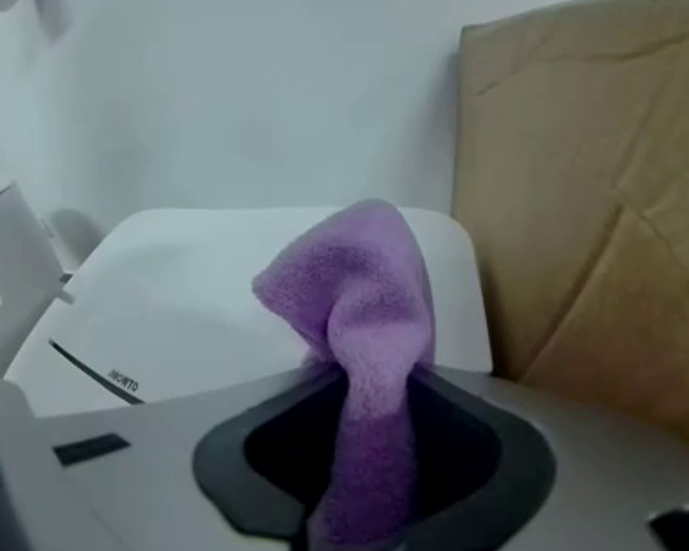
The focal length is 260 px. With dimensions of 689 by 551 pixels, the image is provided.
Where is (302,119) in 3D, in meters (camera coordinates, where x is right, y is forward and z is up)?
(-0.070, 0.366, 0.240)

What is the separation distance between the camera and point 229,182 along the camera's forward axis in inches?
18.99

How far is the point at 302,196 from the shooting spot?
47.0cm

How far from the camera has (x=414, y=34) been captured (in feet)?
0.800

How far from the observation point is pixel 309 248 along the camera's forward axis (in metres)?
0.104

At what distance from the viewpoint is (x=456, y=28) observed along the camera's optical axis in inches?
8.86

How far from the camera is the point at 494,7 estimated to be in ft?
0.625

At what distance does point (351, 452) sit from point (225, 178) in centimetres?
51.7

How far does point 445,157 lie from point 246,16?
369 mm

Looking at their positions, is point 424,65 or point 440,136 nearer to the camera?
point 424,65

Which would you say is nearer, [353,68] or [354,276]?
[354,276]

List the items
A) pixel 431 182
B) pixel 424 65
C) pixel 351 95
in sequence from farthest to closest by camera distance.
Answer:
pixel 431 182 → pixel 351 95 → pixel 424 65

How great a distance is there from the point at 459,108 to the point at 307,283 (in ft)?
1.055

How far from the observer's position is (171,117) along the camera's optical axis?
39.9 centimetres

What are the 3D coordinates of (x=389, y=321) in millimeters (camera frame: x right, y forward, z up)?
(17, 103, -18)

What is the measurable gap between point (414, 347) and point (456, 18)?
37.8 cm

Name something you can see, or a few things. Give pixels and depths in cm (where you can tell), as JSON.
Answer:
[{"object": "toilet", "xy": [197, 300]}, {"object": "purple cloth", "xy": [361, 300], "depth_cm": 10.3}]

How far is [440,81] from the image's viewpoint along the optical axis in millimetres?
280
